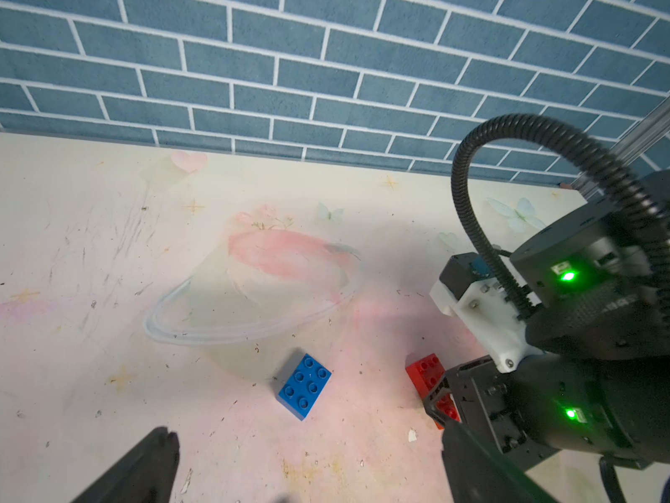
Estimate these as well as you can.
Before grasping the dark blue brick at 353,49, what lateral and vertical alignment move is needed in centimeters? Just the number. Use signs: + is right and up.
[6.0, 16.4]
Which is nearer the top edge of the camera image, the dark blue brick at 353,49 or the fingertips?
the dark blue brick at 353,49
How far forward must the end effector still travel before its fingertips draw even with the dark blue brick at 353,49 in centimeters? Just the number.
40.2
